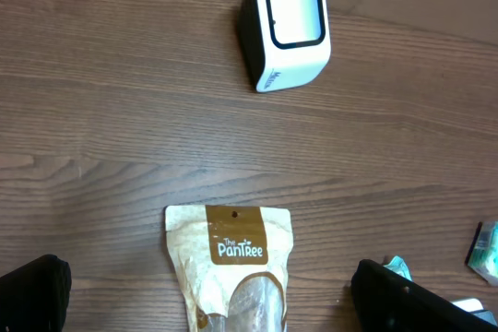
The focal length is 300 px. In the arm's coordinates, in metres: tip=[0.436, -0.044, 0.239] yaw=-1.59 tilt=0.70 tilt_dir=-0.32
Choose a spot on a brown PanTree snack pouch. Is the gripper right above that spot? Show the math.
Brown PanTree snack pouch: at (229, 241)
Going straight down, the gripper lands at: (153, 242)
Error right in the picture ≈ 0.077 m
Error up in the picture ≈ 0.002 m
Picture right, in the arm's axes = (cos(yaw), sin(yaw)) = (cos(-1.59), sin(-1.59)) = (-0.019, -1.000)
Picture up, in the arm's axes = (-sin(yaw), cos(yaw)) = (1.000, -0.019)
Move = error right × picture right + error up × picture up = 0.077 × (-0.019, -1.000) + 0.002 × (1.000, -0.019) = (0.001, -0.077) m
Goal = tip + move = (0.436, -0.044) + (0.001, -0.077) = (0.437, -0.121) m
Length of the move = √(0.001² + (-0.077)²) = 0.077 m
Lined up (within 0.02 m)? 0.077 ≥ 0.02, so no
